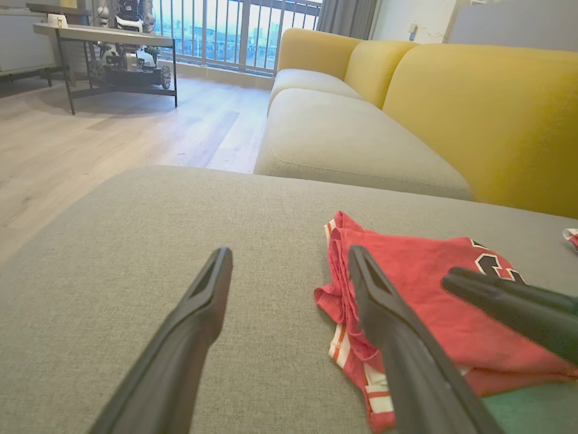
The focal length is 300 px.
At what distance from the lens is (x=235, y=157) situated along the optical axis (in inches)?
62.31

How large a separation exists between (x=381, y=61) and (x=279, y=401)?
1.942m

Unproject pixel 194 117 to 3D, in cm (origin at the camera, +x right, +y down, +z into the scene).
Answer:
(-66.8, -70.3, 210.0)

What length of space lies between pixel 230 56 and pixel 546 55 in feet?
11.952

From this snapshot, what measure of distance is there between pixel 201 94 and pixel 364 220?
2.766m

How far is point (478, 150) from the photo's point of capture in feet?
2.679

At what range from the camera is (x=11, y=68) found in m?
1.869

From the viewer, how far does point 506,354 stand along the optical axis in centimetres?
22.3

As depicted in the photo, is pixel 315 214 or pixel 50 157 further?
pixel 50 157

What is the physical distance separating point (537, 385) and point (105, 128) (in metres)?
1.977

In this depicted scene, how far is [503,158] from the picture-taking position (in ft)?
2.363

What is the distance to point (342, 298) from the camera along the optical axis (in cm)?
24.9

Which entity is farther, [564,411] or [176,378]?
[564,411]

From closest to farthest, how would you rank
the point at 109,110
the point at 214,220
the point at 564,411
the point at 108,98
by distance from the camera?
the point at 564,411
the point at 214,220
the point at 109,110
the point at 108,98

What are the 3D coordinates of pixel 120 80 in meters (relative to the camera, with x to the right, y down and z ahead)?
(-1.388, -1.127, 2.433)

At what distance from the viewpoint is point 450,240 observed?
294 mm

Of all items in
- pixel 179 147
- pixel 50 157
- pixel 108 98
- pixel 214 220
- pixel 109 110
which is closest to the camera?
pixel 214 220

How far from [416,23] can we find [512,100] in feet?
5.813

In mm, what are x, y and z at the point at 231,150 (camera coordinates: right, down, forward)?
(-319, -366, 1654)

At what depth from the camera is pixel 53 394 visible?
0.179 m

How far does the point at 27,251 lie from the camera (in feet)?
0.960

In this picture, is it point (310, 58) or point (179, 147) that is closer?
point (179, 147)

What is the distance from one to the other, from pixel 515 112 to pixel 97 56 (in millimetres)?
3054
